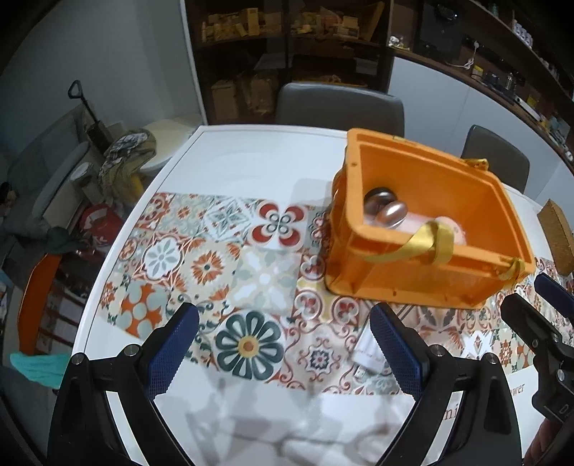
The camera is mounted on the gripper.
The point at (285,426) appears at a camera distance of 20.3 centimetres.
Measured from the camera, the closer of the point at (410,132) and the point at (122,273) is the point at (122,273).
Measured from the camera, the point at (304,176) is 43.5 centimetres away.
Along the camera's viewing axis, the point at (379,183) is 32.6 centimetres out.
